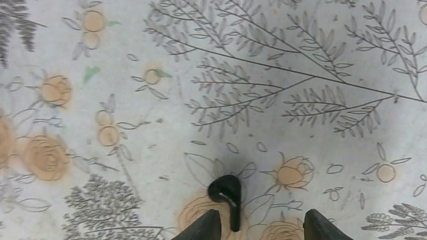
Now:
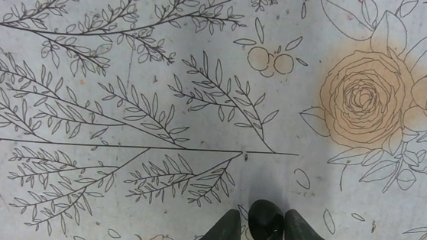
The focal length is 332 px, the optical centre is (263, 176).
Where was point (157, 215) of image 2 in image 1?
[304, 138]
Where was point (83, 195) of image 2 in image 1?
[247, 107]
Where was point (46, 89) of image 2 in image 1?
[244, 12]
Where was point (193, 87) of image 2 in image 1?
[366, 30]
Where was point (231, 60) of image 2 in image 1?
[404, 12]
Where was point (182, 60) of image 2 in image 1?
[363, 5]
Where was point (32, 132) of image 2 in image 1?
[222, 46]
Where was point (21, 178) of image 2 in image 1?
[201, 83]
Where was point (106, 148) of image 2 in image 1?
[278, 70]
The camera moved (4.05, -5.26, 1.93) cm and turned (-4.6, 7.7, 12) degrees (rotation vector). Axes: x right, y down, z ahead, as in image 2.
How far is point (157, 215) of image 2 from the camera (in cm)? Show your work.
Match in image 1: (304, 138)
Lens distortion: small
With the camera's turn undone = (304, 138) rotated by (4.6, -7.7, -12) degrees = (248, 108)
Parallax in y = 108 - 215 = -107 px
Pixels from centre = 108 - 176 = -68 px
Depth = (focal length × move down - pixels from centre × move ahead) / parallax = (332 × (-5.26) - (-68) × 1.93) / (-107) = (-1746.32 - (-131.24)) / (-107) = -1615.08 / (-107) = 15.1 cm
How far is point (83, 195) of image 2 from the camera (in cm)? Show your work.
Match in image 1: (247, 107)
Lens distortion: small
With the camera's turn undone = (247, 107) rotated by (4.6, -7.7, -12) degrees = (184, 87)
Parallax in y = 87 - 195 = -108 px
Pixels from centre = 87 - 176 = -89 px
Depth = (focal length × move down - pixels from centre × move ahead) / parallax = (332 × (-5.26) - (-89) × 1.93) / (-108) = (-1746.32 - (-171.77)) / (-108) = -1574.55 / (-108) = 14.6 cm
